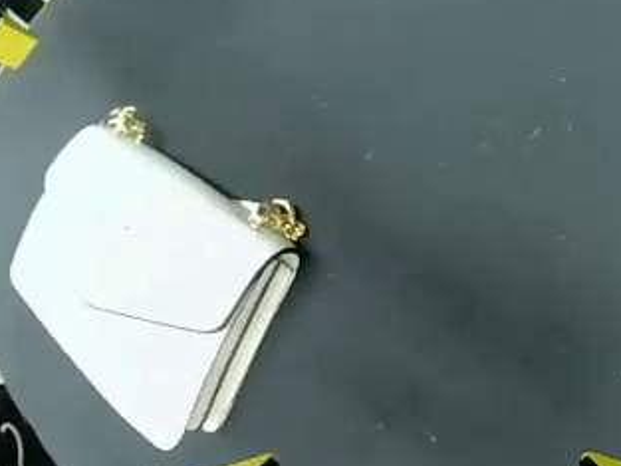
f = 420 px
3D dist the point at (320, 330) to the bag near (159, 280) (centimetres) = 9.7
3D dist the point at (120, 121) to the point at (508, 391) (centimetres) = 31.9
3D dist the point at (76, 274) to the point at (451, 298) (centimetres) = 23.3
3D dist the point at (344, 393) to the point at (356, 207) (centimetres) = 10.8
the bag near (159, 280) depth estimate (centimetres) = 21.9
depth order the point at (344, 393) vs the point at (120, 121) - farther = point at (120, 121)
